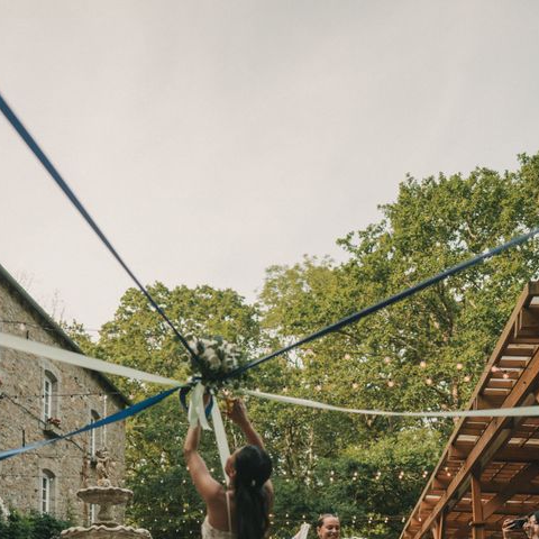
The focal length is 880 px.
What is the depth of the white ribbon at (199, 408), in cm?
393.2
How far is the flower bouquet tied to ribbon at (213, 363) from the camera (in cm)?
411.7
